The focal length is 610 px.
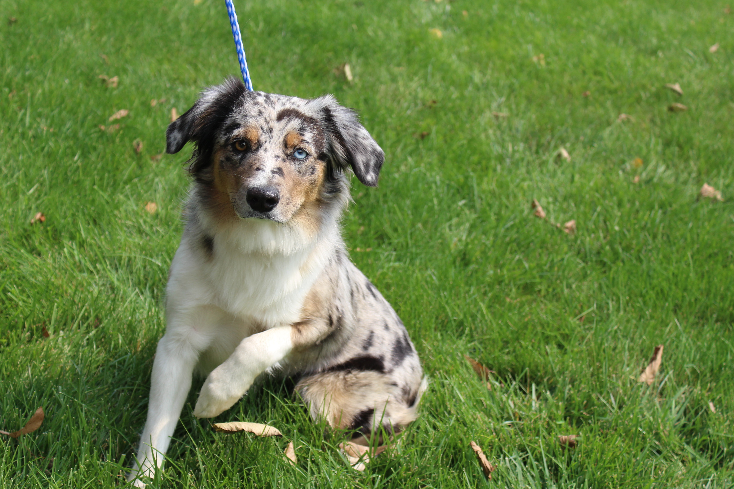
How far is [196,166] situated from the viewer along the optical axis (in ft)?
8.81

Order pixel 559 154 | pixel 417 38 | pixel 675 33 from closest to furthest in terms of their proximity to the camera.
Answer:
pixel 559 154 < pixel 417 38 < pixel 675 33

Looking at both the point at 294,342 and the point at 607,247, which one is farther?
the point at 607,247

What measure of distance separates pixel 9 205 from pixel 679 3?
10.2 meters

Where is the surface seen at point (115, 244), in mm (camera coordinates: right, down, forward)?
(-1502, 2, 3620)

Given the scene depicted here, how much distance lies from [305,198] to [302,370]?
0.82m

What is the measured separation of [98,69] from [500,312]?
163 inches

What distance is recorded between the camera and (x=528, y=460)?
274cm

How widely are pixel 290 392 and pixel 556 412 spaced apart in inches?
50.5

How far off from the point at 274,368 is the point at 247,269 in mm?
525

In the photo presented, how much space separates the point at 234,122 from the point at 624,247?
10.1 ft

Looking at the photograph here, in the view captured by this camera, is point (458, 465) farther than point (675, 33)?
No

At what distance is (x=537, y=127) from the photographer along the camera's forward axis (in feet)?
18.9

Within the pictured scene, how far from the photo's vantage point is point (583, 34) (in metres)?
7.77

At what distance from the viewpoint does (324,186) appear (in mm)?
2731

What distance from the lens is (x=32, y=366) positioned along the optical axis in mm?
2742

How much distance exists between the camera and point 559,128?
227 inches

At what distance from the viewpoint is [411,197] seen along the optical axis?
446cm

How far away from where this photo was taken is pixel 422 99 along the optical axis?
230 inches

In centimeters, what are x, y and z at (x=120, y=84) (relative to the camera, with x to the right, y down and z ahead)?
(-215, -139, 530)

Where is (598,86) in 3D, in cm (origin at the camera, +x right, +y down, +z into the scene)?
(250, -171, 673)

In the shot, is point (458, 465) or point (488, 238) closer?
point (458, 465)

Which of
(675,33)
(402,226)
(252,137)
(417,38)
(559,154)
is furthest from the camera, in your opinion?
(675,33)
